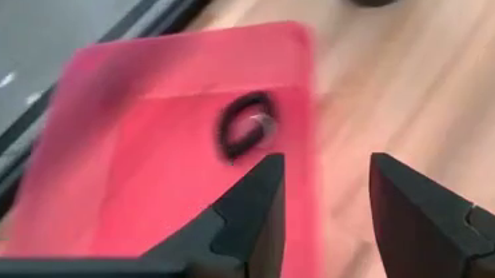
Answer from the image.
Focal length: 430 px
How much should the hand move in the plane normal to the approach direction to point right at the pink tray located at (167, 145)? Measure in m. Shift 0.109 m left and 0.096 m down.
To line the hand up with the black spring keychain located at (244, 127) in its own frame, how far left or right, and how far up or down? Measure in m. You'd move 0.047 m left and 0.080 m down.
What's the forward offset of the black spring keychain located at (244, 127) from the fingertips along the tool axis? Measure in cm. 21.5 cm more.
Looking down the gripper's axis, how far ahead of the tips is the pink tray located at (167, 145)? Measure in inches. Approximately 8.5 in.
